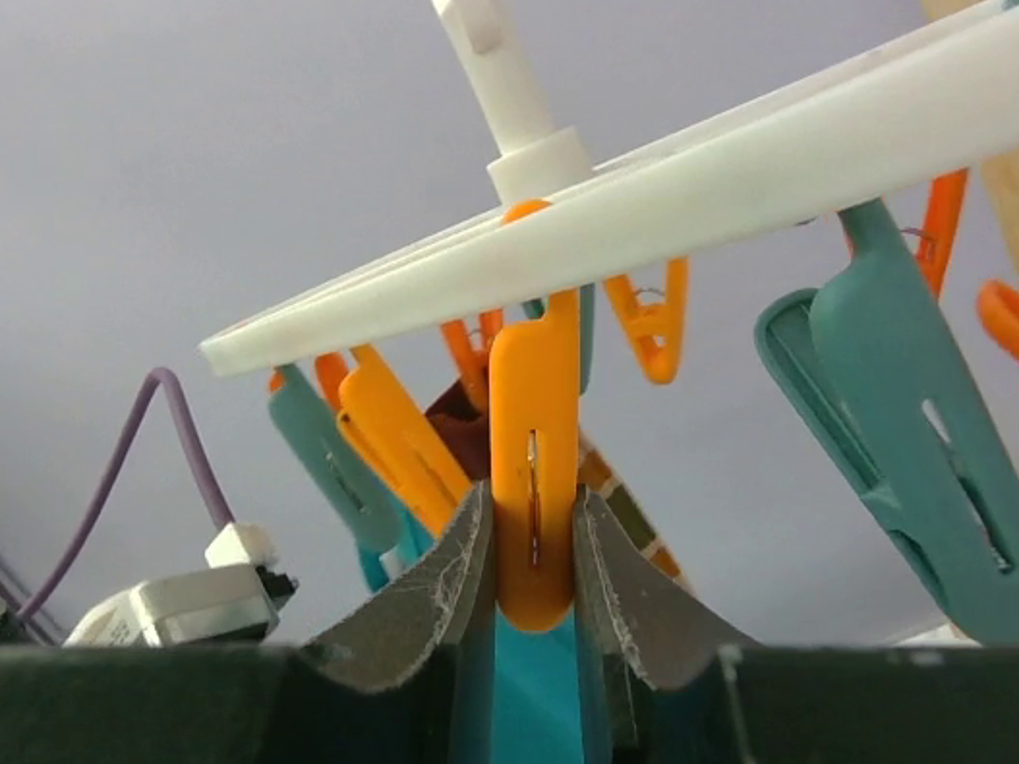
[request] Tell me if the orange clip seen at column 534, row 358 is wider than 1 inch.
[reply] No
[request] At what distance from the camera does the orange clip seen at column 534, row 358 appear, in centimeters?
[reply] Approximately 12.6 centimeters
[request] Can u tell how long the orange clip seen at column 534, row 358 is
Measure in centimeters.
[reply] Approximately 5.3 centimeters
